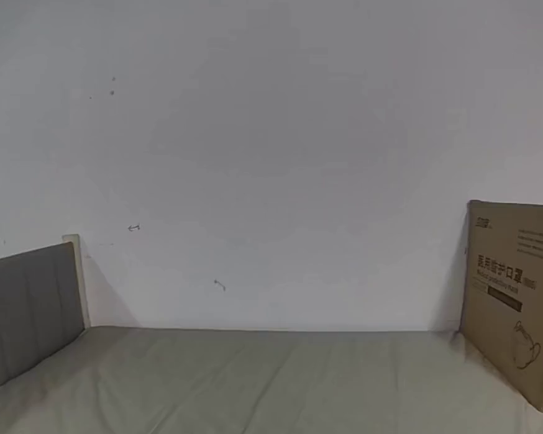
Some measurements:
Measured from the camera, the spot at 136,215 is 1.31 m away.
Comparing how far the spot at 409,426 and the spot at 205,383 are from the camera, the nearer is the spot at 409,426.
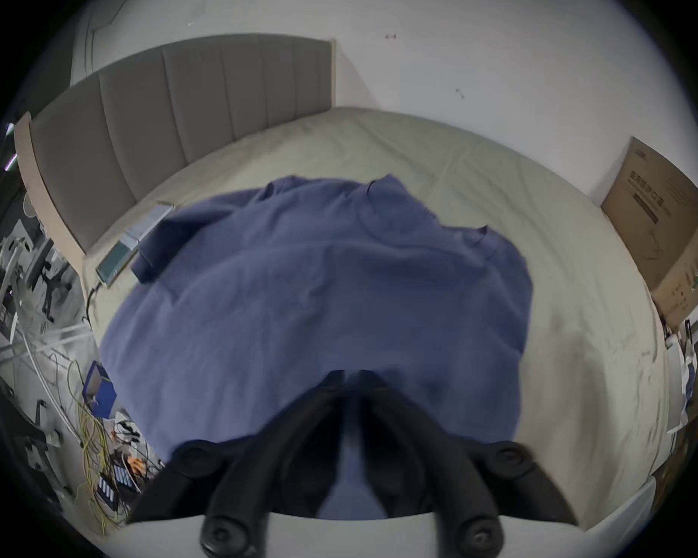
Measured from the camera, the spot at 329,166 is 0.33 m away.
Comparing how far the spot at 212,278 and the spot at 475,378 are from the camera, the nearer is the spot at 475,378.
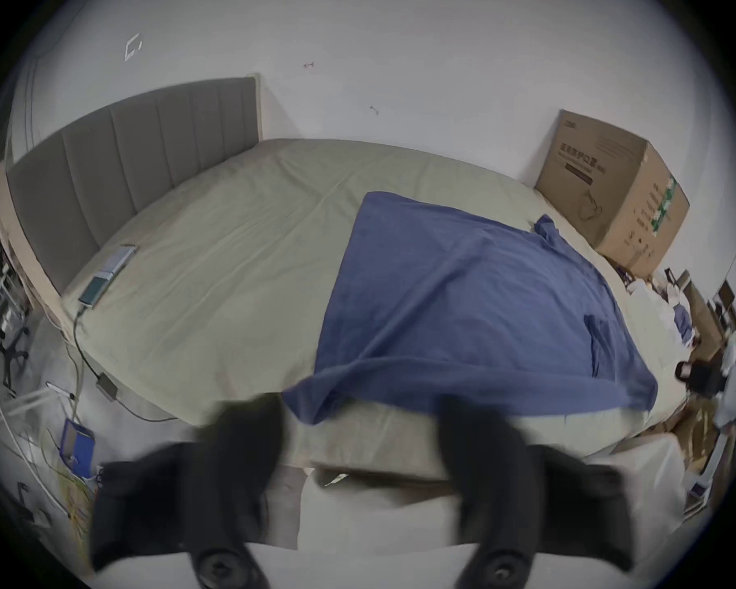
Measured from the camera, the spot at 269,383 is 0.20 m away.
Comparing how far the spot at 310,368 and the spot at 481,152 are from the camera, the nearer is the spot at 310,368.
